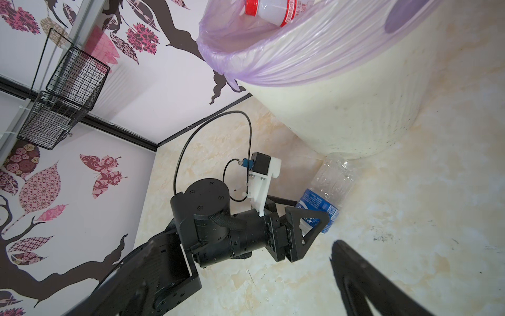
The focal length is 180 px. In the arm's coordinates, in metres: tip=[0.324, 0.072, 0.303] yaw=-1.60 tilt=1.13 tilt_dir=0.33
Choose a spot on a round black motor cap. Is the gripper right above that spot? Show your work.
Round black motor cap: at (209, 194)
Spot straight below the gripper: (348, 259)
Gap right in the image: about -0.103 m
Gap up in the image: about 0.067 m
Image right, in the arm's axes = (cos(yaw), sin(yaw)) = (cos(-1.60), sin(-1.60)) = (-0.029, -1.000)
Image up, in the arm's axes = (-sin(yaw), cos(yaw)) = (1.000, -0.029)
Move = gap right * image right + gap up * image up = -0.103 * (-0.029, -1.000) + 0.067 * (1.000, -0.029) = (0.070, 0.101) m
Goal = tip + move = (0.324, 0.072) + (0.070, 0.101) = (0.394, 0.173) m
Length of the move = sqrt(0.070^2 + 0.101^2) = 0.123 m
Lined up (within 0.02 m)? 0.123 >= 0.02, so no
